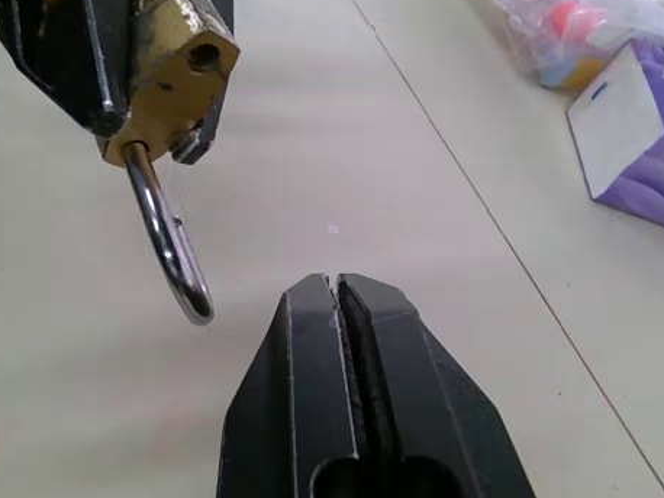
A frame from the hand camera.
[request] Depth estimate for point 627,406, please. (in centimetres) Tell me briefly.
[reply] The distance from the camera to point 627,406 is 25 centimetres.
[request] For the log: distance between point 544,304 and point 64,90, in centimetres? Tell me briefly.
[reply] Taking depth into account, point 544,304 and point 64,90 are 25 centimetres apart.
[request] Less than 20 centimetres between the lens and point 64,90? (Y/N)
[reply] Y
